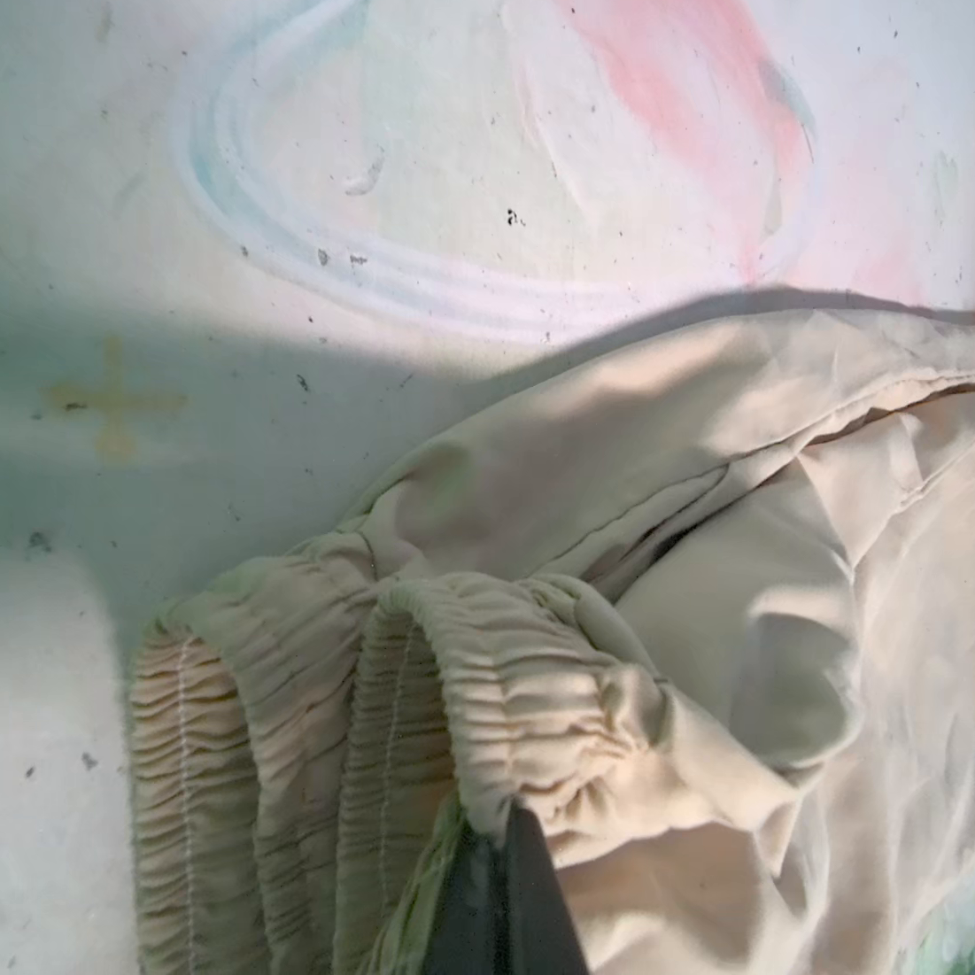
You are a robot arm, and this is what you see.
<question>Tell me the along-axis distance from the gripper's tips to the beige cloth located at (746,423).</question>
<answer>14.4 cm</answer>
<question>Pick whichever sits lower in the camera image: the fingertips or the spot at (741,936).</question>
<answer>the spot at (741,936)</answer>
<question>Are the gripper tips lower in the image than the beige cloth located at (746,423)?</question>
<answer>yes</answer>
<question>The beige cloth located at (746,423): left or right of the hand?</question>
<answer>right</answer>
